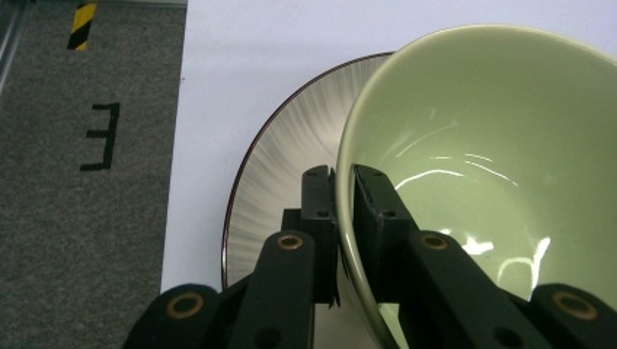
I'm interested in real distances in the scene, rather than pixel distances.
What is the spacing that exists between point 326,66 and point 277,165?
7.9 cm

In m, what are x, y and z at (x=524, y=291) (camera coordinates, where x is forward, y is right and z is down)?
(0.109, 0.076, 0.041)

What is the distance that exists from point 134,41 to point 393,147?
1.082 meters

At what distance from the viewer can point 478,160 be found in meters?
0.129

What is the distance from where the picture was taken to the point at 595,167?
10.3 cm

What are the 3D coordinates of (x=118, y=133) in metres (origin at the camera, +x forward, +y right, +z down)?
(0.834, -0.502, -0.109)

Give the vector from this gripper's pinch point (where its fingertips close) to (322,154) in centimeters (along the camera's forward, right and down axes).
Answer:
(3.1, -0.4, -1.5)

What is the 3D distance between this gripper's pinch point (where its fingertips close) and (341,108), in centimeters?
5.0

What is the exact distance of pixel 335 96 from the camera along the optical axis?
142mm

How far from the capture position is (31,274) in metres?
0.687

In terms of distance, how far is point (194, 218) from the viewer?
137mm

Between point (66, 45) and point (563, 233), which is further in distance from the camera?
point (66, 45)

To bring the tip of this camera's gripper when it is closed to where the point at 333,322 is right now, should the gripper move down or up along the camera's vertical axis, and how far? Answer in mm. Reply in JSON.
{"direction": "down", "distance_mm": 44}

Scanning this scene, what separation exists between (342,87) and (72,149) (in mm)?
906

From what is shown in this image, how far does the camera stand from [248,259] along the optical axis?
11.2cm

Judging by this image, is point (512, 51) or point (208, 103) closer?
point (512, 51)

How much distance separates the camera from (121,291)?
69.3cm

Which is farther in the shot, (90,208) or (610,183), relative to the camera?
(90,208)

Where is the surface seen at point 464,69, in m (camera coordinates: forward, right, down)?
(0.100, 0.050, -0.034)

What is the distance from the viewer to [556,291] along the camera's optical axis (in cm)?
5.4

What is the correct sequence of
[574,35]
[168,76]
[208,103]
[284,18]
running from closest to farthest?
[208,103]
[284,18]
[574,35]
[168,76]

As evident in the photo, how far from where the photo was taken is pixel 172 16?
39.74 inches

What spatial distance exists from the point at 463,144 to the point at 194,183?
0.382ft

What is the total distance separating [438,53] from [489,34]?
0.015 m

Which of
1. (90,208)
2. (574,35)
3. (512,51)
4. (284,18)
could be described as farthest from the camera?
(90,208)

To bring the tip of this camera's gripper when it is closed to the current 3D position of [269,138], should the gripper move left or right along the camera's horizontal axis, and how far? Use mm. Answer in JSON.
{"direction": "left", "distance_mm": 25}

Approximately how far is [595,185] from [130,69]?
1.064m
